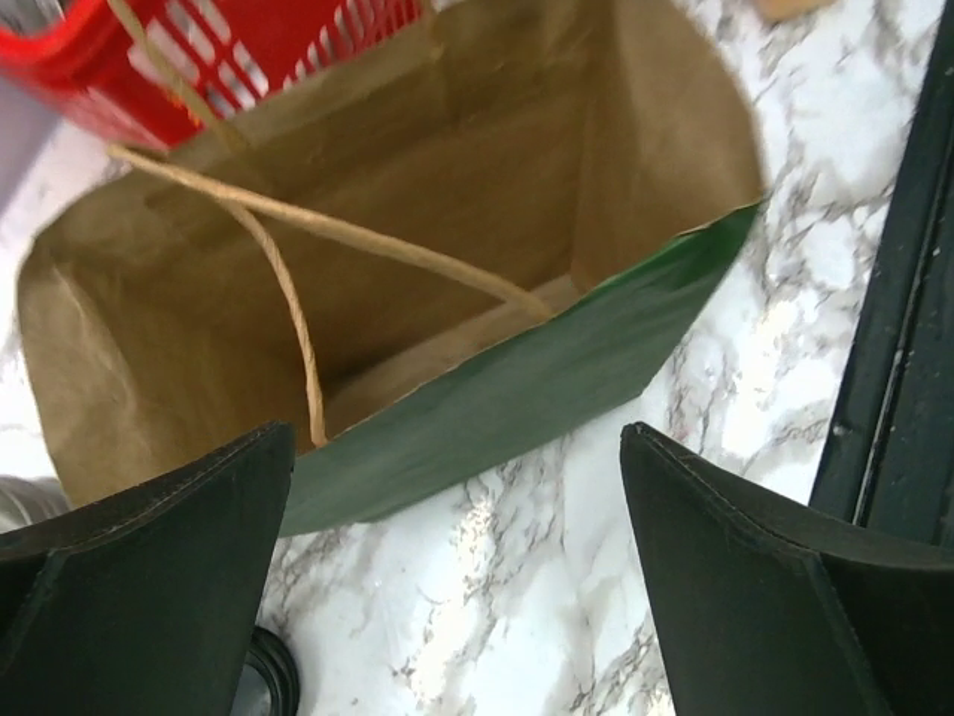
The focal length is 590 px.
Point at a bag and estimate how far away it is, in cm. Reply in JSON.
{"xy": [534, 142], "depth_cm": 26.5}
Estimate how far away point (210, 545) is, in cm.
10.4
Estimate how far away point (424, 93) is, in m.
0.217
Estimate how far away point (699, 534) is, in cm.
9.8
